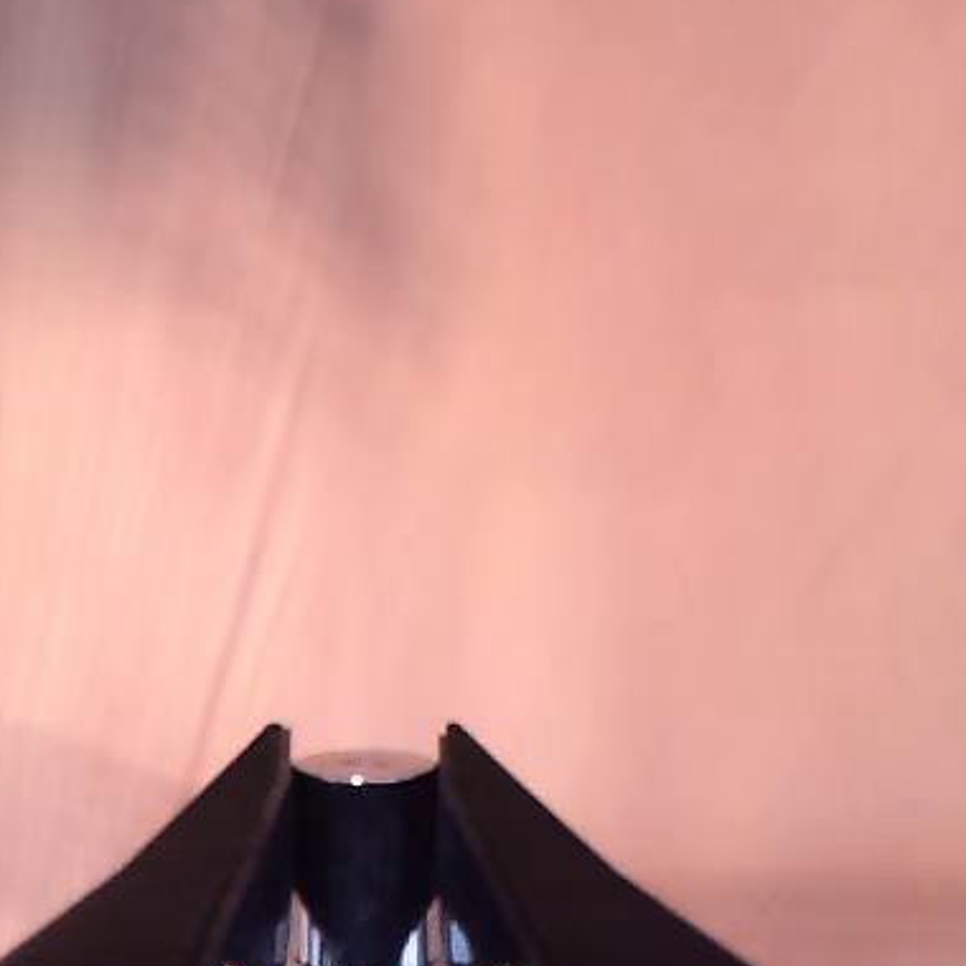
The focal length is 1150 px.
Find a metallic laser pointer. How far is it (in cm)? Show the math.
Pixel: (359, 924)
Endpoints: (291, 938), (430, 938)
Size in the image = 430 - 291 = 139 px
True size ≈ 1.4 cm
Distance = focal length × true size / size in the image = 1150 × 1.4 / 139 = 11.6 cm
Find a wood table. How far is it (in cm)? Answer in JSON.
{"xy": [659, 413], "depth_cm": 24.9}
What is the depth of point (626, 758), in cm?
23.1
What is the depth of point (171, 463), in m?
0.24
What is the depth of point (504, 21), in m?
0.27
